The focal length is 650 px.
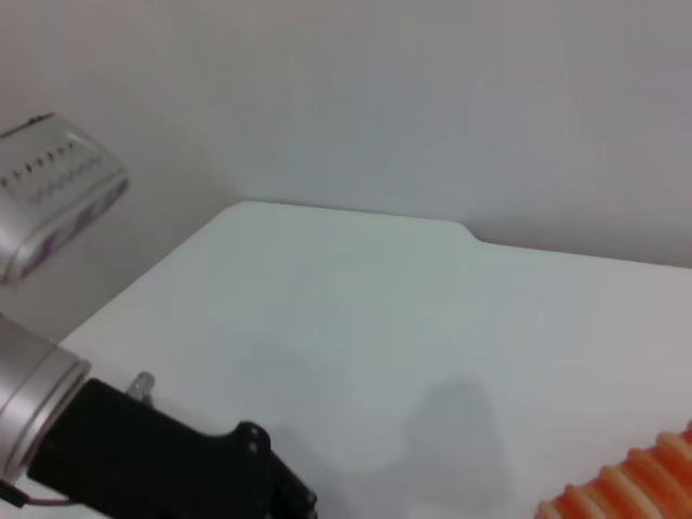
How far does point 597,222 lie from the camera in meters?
0.463

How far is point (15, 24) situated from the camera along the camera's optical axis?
2.681 feet

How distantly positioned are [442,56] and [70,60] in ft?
1.810

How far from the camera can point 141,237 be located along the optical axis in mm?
1006

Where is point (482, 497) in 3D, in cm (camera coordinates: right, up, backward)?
(7.0, -12.9, -35.8)

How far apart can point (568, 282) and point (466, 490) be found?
17.0 centimetres

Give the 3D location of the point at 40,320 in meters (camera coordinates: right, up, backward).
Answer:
(-0.452, -0.086, -0.956)

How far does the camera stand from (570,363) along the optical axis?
0.404 metres

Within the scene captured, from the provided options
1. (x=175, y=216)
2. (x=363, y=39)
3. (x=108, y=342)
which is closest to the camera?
(x=363, y=39)

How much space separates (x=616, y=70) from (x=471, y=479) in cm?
24.2

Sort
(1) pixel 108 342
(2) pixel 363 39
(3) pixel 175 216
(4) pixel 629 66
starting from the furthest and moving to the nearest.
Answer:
1. (3) pixel 175 216
2. (1) pixel 108 342
3. (2) pixel 363 39
4. (4) pixel 629 66

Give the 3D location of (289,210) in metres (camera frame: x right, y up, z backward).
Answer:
(-0.075, 0.060, -0.767)

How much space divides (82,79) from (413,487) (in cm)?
67.3

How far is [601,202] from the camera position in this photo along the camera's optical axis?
0.446 m

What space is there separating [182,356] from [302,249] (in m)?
0.161

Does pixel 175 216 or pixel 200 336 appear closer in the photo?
pixel 200 336

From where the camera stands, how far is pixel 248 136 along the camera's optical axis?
70.0 centimetres

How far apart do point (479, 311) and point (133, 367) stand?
1.146ft

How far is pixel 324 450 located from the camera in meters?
0.436

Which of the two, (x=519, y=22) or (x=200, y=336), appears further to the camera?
(x=200, y=336)

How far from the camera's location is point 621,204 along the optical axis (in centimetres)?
43.7

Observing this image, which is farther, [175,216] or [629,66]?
[175,216]

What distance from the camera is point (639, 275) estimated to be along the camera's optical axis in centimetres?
43.4
